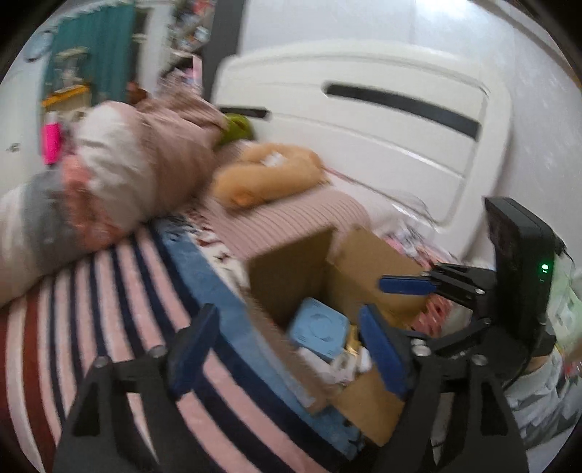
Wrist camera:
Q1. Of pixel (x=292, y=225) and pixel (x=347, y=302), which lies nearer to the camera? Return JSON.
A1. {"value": "pixel (x=347, y=302)"}

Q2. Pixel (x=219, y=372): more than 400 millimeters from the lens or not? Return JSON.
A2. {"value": false}

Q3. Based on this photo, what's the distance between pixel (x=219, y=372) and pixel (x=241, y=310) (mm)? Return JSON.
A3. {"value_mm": 121}

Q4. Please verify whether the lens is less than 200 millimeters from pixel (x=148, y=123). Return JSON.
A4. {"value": false}

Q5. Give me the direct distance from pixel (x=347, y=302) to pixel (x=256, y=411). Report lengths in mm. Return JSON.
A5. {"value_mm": 206}

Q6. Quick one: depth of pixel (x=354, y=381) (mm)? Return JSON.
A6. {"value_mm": 186}

